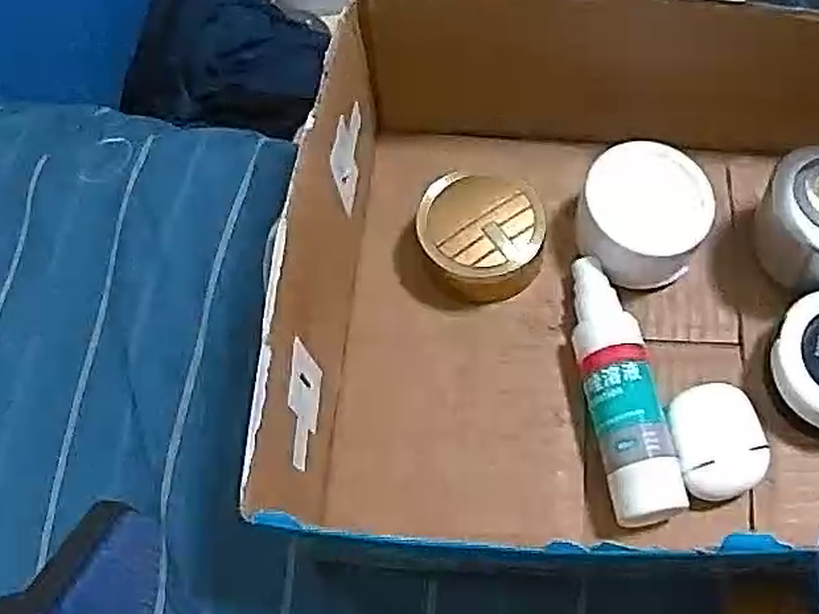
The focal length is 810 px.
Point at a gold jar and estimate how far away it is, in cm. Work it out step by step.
Pixel: (482, 239)
Edges: (413, 231), (544, 247)
Size in the image = sqrt((544 - 413)**2 + (247 - 231)**2) = 132 px
Physical size ~ 6.3 cm
Depth = focal length * physical size / size in the image = 810 * 6.3 / 132 = 38.7 cm
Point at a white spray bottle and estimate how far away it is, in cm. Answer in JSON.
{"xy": [621, 398], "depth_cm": 34.9}
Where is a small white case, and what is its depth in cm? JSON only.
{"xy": [720, 440], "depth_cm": 34.7}
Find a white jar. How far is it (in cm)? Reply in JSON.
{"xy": [647, 213], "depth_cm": 38.4}
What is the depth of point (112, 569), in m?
0.09
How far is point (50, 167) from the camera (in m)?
0.43
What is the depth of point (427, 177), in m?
0.44
